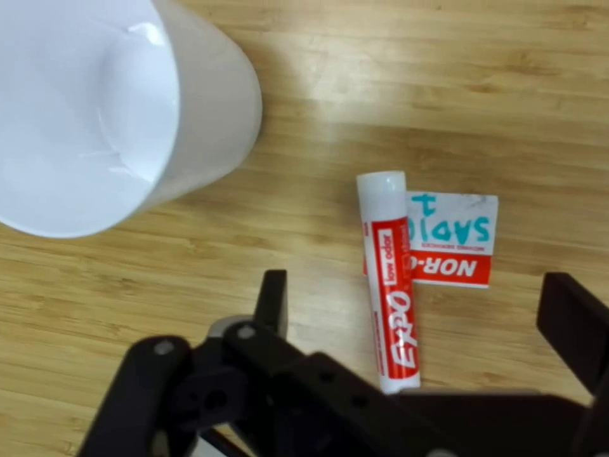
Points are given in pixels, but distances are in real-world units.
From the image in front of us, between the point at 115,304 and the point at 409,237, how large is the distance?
0.143m

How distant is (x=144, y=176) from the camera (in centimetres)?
20.2

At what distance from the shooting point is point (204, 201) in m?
0.208

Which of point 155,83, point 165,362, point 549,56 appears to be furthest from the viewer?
point 155,83

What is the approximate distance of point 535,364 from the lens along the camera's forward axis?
7.70 inches

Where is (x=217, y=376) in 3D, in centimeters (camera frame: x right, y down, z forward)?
(-2.1, 3.5, 11.2)

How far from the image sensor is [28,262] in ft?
0.763

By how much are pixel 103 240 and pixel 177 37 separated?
0.134 meters

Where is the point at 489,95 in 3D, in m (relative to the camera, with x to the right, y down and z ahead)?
(0.071, -0.051, 0.176)

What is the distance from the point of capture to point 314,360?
0.096m

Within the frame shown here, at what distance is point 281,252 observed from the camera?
20.7 cm

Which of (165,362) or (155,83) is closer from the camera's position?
(165,362)

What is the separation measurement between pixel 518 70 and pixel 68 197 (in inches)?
6.31

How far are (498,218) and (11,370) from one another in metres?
0.250

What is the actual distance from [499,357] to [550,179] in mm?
79

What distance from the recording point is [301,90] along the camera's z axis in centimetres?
18.9

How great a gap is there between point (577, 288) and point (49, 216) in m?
0.154

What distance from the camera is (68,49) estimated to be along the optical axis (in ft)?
0.552

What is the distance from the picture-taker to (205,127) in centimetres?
13.2

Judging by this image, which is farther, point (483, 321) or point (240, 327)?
point (483, 321)

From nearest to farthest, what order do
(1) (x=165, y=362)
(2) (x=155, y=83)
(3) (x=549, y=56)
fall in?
(1) (x=165, y=362) → (3) (x=549, y=56) → (2) (x=155, y=83)

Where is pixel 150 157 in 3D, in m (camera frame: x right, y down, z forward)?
(-0.065, -0.030, 0.201)

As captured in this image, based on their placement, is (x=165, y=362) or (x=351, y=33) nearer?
(x=165, y=362)
